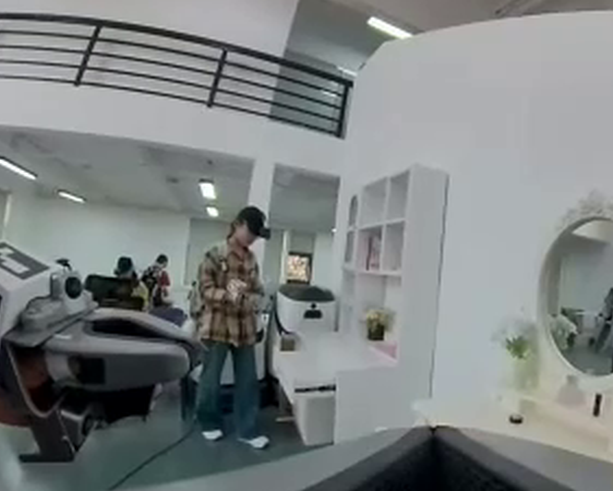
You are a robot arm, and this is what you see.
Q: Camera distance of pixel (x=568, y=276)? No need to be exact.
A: 1.0 meters
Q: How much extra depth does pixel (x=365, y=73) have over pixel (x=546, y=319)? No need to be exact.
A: 2.8 meters
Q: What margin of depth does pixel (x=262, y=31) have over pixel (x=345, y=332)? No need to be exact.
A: 1.5 meters
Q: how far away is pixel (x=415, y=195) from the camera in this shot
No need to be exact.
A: 1.8 meters
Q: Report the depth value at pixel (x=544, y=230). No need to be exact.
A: 1.1 meters
